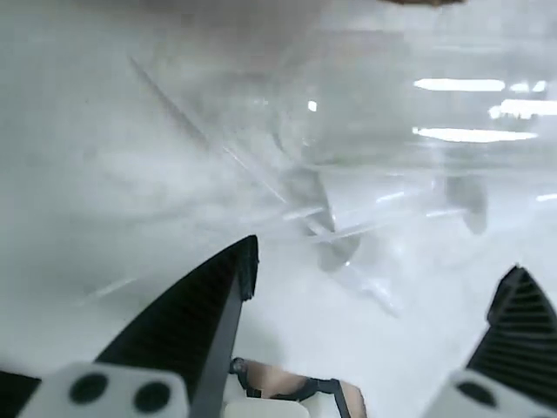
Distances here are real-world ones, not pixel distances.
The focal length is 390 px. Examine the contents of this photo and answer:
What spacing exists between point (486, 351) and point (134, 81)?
13.6cm

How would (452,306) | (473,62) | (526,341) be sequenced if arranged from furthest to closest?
(452,306) → (473,62) → (526,341)

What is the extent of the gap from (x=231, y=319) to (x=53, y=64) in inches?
4.31

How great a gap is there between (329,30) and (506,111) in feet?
0.23

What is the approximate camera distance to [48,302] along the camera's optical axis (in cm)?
18.9

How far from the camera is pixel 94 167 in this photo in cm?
15.6

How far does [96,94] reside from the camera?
0.14 meters

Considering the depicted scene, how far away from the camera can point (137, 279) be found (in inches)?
7.14

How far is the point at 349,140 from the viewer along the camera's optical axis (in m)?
0.15

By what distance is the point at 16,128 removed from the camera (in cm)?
15.0

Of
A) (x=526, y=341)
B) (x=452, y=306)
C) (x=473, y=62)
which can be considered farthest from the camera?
(x=452, y=306)

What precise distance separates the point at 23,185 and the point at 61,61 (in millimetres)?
56

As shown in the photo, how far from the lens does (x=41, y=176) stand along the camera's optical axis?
159 millimetres

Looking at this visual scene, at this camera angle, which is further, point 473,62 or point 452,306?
point 452,306

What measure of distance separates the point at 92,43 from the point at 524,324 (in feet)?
0.51

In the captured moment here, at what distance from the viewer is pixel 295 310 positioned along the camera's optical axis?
188 mm

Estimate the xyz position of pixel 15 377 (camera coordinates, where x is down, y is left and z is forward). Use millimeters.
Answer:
(93, 149, 214)

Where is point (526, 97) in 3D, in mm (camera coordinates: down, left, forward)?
(-39, -84, 137)

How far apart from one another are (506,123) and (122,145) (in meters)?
0.14

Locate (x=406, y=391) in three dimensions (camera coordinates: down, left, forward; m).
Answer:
(0.098, -0.065, 0.211)

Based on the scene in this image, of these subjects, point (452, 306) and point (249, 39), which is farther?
point (452, 306)

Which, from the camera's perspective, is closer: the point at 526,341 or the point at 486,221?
the point at 526,341

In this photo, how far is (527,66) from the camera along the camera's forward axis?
132 millimetres
